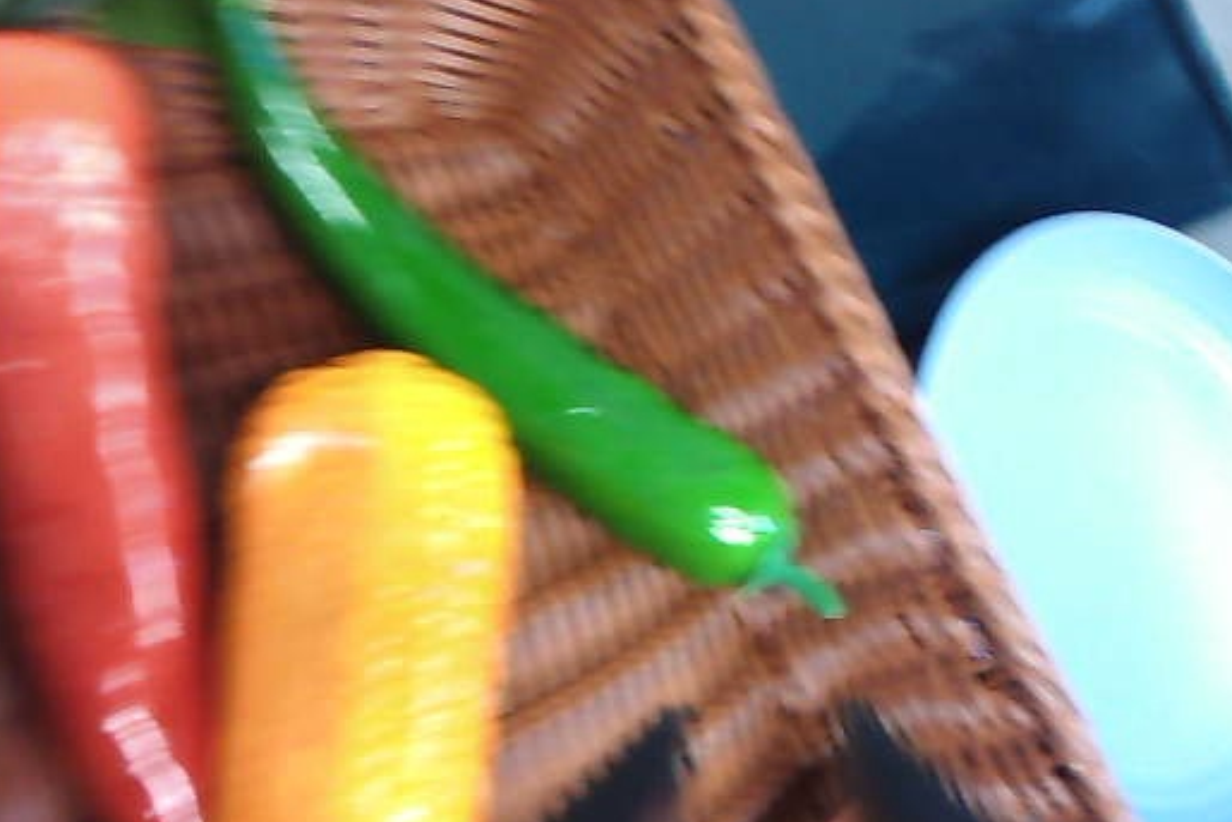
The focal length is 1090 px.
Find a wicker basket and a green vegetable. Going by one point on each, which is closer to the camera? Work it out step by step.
Wicker basket: at (538, 61), depth ≈ 26.1 cm
Green vegetable: at (677, 482), depth ≈ 22.9 cm
Comparison: 22.9 < 26.1
Closer to the camera: green vegetable
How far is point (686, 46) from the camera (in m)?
0.243
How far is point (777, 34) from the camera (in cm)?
33.4
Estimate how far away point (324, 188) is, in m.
0.214
